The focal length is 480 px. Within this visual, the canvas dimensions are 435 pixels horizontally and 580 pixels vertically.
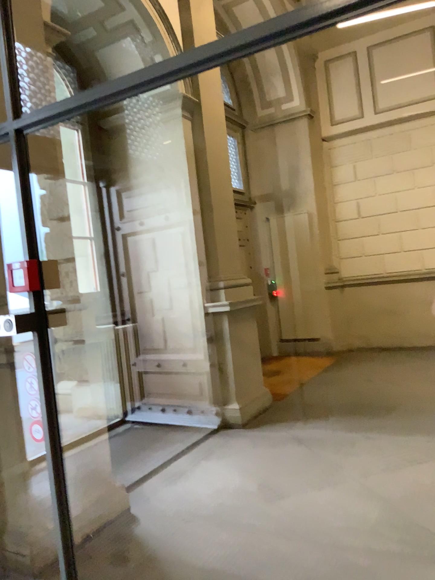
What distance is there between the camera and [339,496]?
3.30 m

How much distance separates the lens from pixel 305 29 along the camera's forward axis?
149 centimetres

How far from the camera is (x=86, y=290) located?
3.35 m

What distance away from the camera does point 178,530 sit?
10.1ft

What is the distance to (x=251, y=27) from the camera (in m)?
1.57

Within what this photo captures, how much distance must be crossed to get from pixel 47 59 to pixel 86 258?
1441 mm

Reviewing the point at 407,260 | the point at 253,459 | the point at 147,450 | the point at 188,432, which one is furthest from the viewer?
the point at 188,432

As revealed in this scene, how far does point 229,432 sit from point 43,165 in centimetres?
302

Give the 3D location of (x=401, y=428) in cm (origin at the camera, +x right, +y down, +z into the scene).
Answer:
(168, 129, 445)

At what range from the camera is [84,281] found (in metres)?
3.38

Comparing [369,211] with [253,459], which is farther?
[253,459]

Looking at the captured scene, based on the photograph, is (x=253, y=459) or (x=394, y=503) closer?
(x=394, y=503)

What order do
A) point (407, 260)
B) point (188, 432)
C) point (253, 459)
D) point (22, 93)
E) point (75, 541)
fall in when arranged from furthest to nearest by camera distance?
point (188, 432), point (253, 459), point (75, 541), point (22, 93), point (407, 260)

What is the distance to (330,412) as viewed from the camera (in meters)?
4.98

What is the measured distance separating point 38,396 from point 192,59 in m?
1.55

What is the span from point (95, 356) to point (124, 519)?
1132 mm

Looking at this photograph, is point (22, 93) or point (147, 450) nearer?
point (22, 93)

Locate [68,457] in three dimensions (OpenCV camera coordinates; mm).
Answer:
(-950, 1070, 3049)

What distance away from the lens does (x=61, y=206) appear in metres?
3.42

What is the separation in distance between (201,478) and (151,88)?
10.0ft

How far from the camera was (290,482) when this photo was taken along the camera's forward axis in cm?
360

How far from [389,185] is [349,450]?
10.3 ft

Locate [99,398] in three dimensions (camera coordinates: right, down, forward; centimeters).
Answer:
(-83, 77, 338)
